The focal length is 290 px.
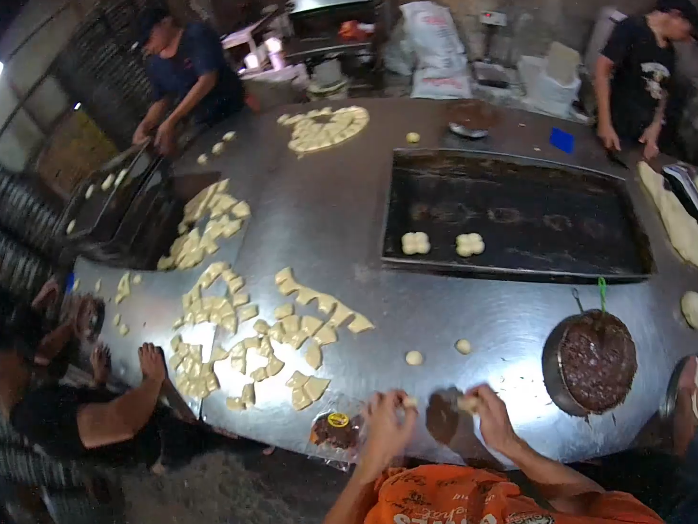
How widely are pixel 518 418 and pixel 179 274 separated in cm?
101.0

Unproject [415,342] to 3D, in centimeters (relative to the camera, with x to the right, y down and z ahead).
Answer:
(14.3, 17.6, 60.7)

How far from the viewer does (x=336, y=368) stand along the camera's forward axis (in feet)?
2.02

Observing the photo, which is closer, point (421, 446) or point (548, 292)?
point (421, 446)

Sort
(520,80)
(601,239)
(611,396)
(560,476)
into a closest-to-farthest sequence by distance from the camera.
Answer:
(560,476), (611,396), (601,239), (520,80)

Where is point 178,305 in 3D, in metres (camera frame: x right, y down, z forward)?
(-0.521, 0.122, 0.770)

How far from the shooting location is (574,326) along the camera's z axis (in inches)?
19.69

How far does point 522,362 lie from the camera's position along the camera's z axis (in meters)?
0.54

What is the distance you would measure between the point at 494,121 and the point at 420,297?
70.7cm

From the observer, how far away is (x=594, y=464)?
15.46 inches

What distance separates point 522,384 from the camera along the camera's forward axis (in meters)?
0.52

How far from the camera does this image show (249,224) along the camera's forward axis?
854mm

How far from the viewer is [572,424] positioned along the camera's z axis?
0.44 metres

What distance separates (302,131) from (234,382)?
856mm

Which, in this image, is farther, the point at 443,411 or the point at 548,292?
the point at 548,292

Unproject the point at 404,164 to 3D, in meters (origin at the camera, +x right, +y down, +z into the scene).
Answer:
(0.152, -0.278, 0.791)

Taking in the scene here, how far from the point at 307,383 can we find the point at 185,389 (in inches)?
14.25

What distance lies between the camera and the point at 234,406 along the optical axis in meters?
0.61

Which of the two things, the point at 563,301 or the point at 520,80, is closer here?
the point at 563,301

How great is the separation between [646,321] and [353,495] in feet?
2.81

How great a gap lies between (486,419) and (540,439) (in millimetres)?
259

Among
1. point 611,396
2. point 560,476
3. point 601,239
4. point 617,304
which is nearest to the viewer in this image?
point 560,476

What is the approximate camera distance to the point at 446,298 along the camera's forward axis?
64.6 centimetres
